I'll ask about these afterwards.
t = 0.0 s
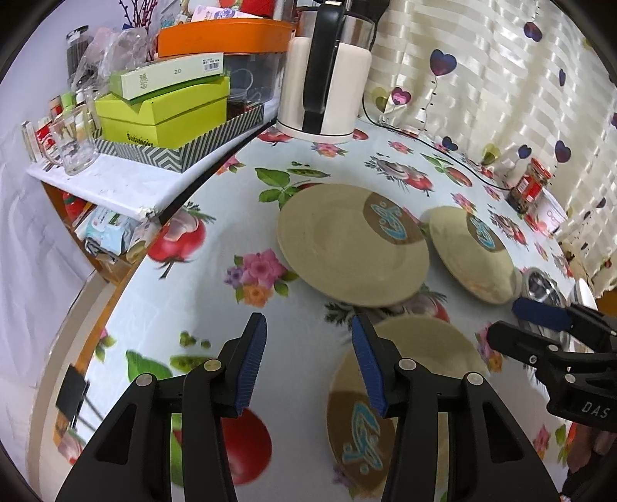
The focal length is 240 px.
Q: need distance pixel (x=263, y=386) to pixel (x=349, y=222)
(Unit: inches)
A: 6.7 inches
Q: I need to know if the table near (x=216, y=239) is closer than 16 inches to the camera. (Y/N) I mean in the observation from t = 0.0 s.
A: Y
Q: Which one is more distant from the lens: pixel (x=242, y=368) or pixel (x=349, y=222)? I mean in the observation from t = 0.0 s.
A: pixel (x=349, y=222)
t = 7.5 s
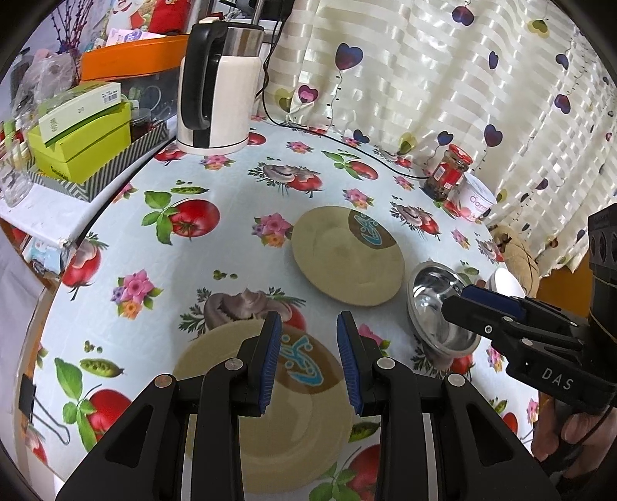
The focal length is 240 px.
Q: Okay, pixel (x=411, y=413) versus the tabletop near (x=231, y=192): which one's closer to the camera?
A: pixel (x=411, y=413)
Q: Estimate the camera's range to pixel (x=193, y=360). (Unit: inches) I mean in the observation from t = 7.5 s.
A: 6.1 inches
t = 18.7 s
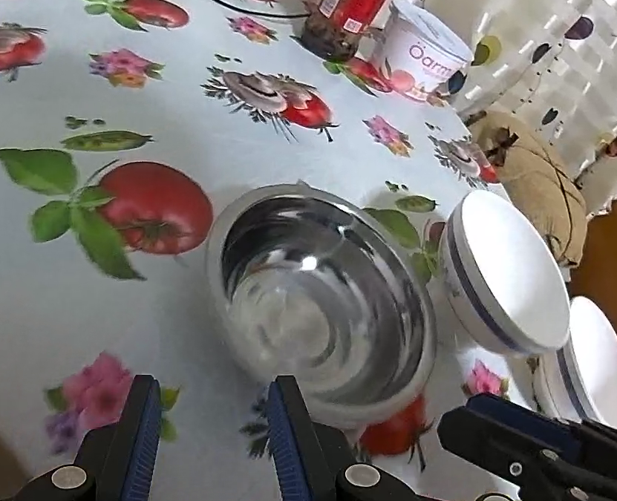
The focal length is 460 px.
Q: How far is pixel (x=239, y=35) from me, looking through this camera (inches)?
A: 16.4 inches
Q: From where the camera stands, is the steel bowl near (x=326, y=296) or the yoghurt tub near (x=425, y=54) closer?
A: the steel bowl
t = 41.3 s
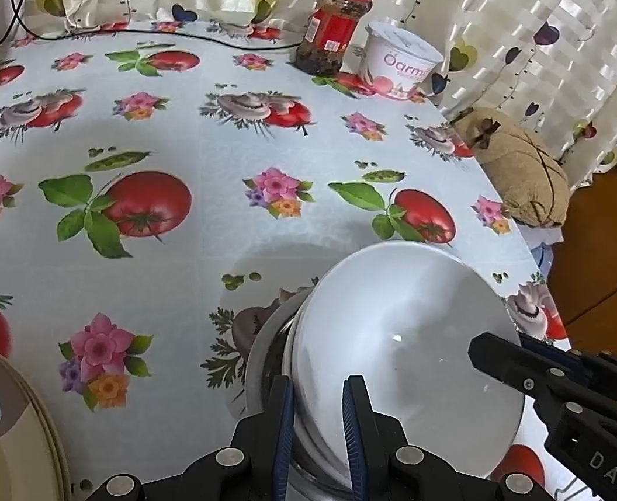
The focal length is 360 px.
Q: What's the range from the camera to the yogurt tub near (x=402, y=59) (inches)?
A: 16.4 inches
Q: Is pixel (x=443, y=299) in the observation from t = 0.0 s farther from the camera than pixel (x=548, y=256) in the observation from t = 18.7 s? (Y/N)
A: N
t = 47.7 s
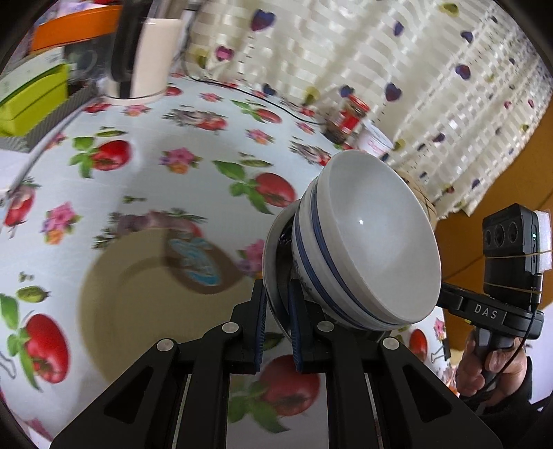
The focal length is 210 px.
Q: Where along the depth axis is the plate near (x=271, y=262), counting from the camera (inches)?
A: 4.9 inches
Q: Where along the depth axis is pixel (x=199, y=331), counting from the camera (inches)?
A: 5.8 inches
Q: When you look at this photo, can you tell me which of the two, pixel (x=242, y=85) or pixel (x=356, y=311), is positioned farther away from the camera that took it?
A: pixel (x=242, y=85)
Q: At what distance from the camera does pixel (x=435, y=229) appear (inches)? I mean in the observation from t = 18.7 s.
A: 14.5 inches
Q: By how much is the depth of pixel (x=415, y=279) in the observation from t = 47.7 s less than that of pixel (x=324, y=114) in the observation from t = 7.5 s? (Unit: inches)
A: 14.6 inches
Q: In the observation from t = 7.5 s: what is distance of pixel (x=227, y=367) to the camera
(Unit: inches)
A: 3.0 inches
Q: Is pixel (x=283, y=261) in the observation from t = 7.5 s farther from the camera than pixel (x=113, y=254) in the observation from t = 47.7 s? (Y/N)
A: Y
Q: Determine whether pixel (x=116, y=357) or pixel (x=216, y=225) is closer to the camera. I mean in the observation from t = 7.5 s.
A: pixel (x=116, y=357)
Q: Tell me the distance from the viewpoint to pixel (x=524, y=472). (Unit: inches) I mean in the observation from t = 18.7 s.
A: 5.4 inches
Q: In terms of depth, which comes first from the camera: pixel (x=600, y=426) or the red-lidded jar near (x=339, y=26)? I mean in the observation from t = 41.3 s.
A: pixel (x=600, y=426)
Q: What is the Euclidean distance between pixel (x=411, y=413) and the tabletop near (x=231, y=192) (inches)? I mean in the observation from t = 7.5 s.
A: 12.8 inches
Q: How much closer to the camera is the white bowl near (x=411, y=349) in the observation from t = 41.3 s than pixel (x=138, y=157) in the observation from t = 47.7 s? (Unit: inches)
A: 2.3 inches
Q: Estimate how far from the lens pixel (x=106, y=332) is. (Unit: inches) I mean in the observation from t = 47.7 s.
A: 4.4 inches
